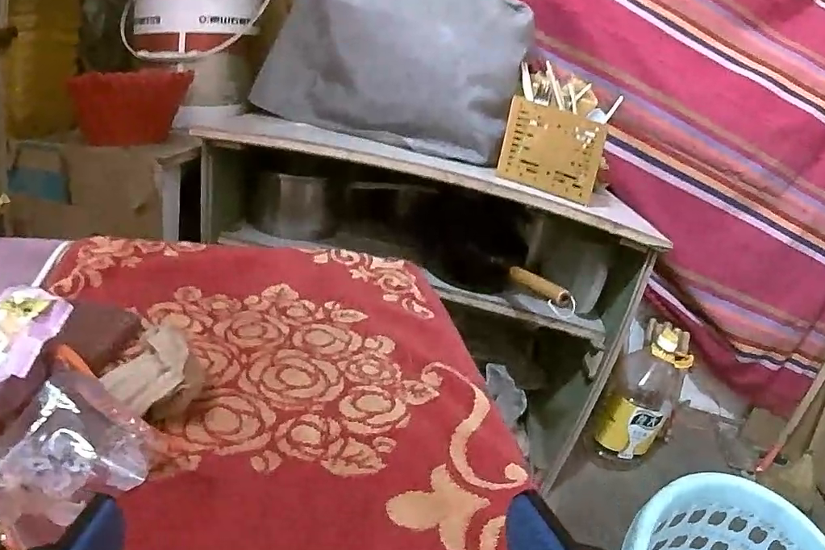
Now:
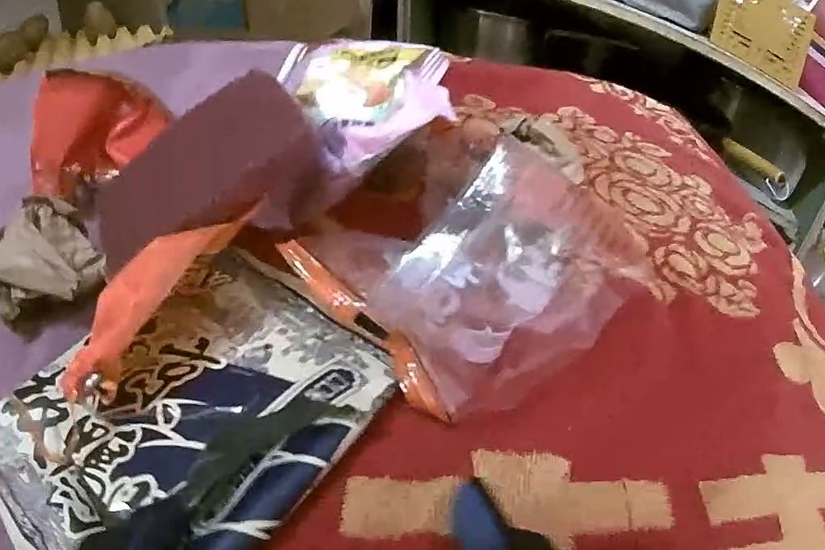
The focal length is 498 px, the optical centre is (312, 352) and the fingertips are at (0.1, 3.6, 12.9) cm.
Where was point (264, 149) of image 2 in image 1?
out of view
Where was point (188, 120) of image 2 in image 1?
out of view
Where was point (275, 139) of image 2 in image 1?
out of view
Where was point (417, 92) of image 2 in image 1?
[21, 346]
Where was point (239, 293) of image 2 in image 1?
out of view
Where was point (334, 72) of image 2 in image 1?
out of view
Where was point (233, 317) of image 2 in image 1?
out of view
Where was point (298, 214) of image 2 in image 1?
out of view
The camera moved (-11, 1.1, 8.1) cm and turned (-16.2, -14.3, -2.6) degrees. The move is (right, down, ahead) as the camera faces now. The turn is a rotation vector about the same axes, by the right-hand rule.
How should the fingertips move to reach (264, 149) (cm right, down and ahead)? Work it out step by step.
Same point in image 1: out of view, so can't triangulate
Depth by eye ≈ 13.7 cm
Right of the camera ≈ -1.4 cm
Down from the camera ≈ -6.0 cm
Offset = (right, down, depth) - fingertips = (-1.4, -6.0, 13.7) - (0.1, 3.6, 12.9) = (-1.5, -9.6, 0.8) cm
Between the fingers? no
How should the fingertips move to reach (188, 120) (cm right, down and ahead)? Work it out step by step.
Same point in image 1: out of view, so can't triangulate
Depth by eye ≈ 15.9 cm
Right of the camera ≈ -4.4 cm
Down from the camera ≈ -8.2 cm
Offset = (right, down, depth) - fingertips = (-4.4, -8.2, 15.9) - (0.1, 3.6, 12.9) = (-4.5, -11.8, 3.0) cm
Between the fingers? no
